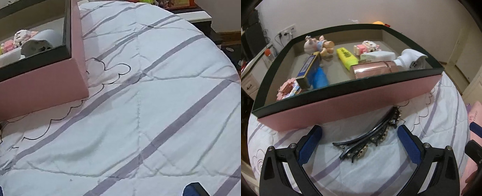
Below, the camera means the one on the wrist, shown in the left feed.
A straight line from the spot at (198, 119) to the box seen at (11, 97) would be 16.6 centimetres long.
The spot at (198, 119) sits 16.2 centimetres from the camera.
Relative to the camera, the box seen at (11, 97) sits at a depth of 18.4 centimetres.
The spot at (122, 156) sits 15.3 centimetres from the camera.
The spot at (168, 179) has a depth from the camera of 13.4 centimetres.
